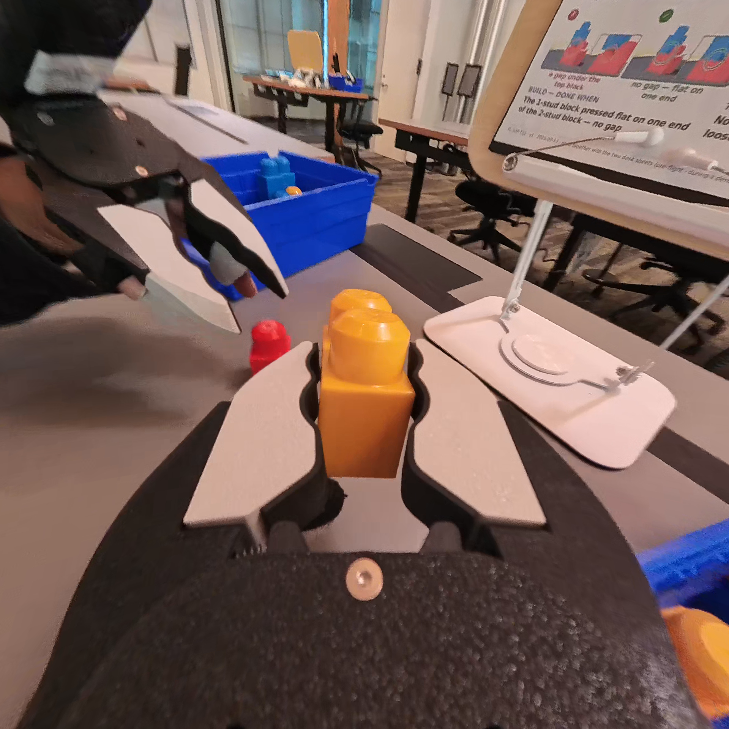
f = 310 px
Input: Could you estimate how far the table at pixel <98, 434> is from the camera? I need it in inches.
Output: Estimated at 8.8 inches.
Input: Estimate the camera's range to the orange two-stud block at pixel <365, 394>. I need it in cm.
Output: The orange two-stud block at pixel <365, 394> sits about 10.1 centimeters away.
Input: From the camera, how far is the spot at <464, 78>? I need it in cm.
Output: Maybe 395.4 centimeters.
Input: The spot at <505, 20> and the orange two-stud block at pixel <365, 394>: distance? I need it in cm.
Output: Around 574.6 centimeters.
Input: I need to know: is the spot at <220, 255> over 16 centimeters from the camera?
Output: yes
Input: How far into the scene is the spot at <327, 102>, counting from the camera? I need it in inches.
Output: I'd say 108.9 inches.
